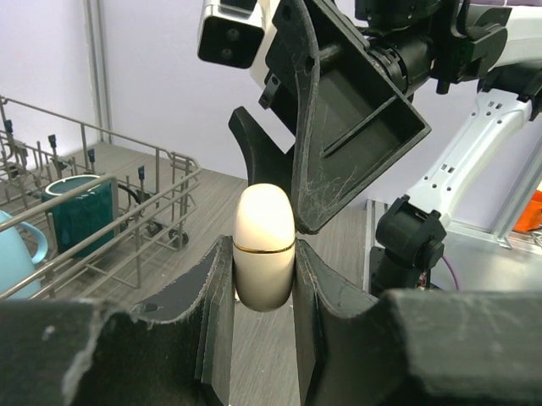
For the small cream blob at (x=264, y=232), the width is 22 millimeters.
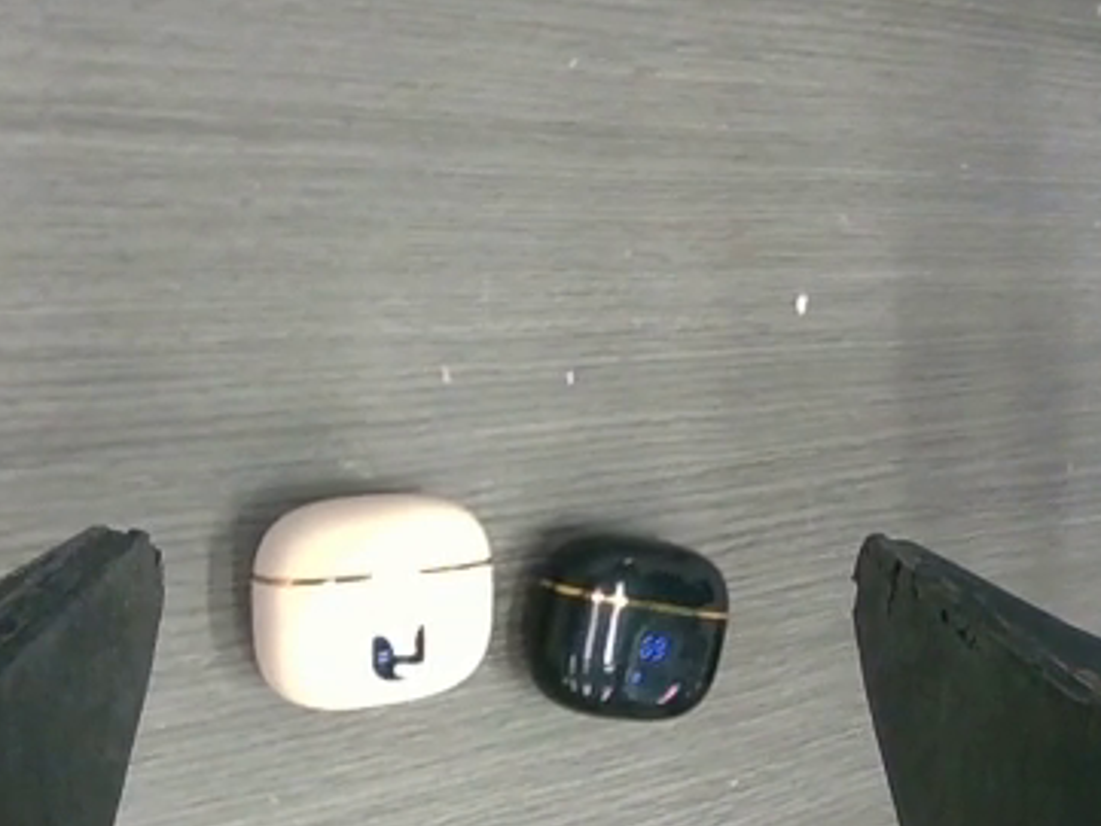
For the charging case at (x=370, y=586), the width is 51 millimeters.
